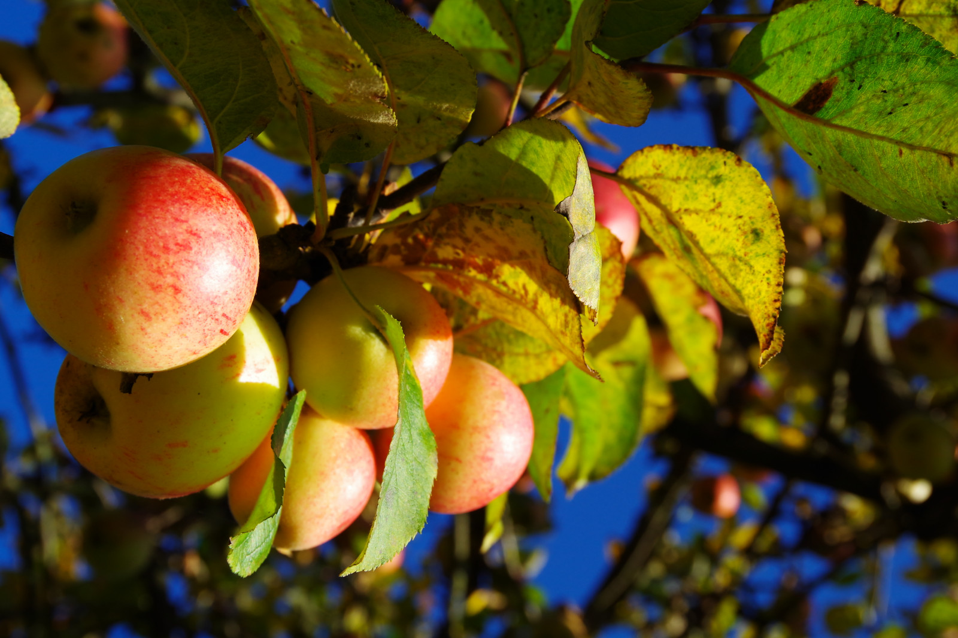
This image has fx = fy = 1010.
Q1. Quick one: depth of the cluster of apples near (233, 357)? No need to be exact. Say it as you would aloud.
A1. Thirty centimetres.

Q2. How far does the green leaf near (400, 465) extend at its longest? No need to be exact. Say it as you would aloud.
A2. Seven centimetres.

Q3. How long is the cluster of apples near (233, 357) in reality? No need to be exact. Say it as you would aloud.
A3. Seventeen centimetres.

